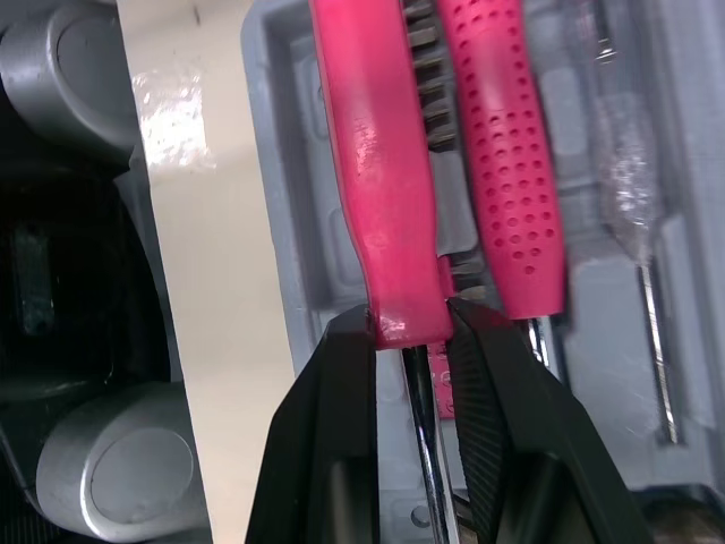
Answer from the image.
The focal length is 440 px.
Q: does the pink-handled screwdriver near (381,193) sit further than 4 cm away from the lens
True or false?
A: true
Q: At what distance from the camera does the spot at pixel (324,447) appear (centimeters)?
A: 6.0 cm
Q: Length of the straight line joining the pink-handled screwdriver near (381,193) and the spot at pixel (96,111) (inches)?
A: 10.4 in
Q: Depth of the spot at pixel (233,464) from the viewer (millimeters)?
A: 170 mm
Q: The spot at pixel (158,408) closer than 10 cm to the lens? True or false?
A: false
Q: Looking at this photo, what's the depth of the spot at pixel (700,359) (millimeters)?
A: 111 mm
